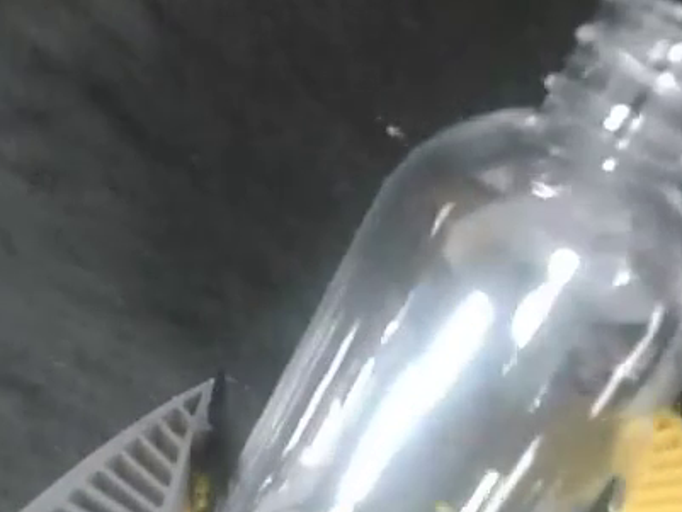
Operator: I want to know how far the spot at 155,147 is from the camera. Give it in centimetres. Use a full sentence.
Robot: The camera sees the spot at 155,147 at a depth of 12.8 cm.
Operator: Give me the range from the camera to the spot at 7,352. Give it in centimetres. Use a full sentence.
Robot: The spot at 7,352 appears at a camera distance of 14.3 cm.
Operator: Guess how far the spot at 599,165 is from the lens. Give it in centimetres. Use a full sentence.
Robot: In this image, the depth of the spot at 599,165 is roughly 10.7 cm.
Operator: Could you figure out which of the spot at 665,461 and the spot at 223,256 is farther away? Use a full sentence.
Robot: As for the spot at 665,461 and the spot at 223,256, the farther away is the spot at 223,256.
